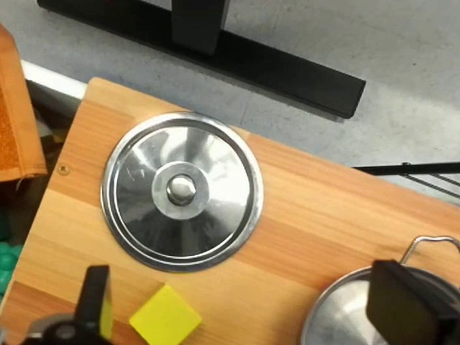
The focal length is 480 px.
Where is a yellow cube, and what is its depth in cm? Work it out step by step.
Pixel: (166, 321)
Endpoints: (145, 340), (185, 300)
Span in pixels = sqrt((185 - 145)^2 + (340 - 300)^2) = 57 px
Real span: about 3.4 cm
Distance from the camera = focal length * real span / span in pixels = 480 * 3.4 / 57 = 28.6 cm
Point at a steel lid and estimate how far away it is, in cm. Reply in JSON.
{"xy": [182, 189], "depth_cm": 31.0}
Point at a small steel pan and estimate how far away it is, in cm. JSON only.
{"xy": [349, 331], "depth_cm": 31.1}
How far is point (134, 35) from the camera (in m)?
0.91
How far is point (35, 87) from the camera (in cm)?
33.9
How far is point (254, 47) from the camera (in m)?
0.89
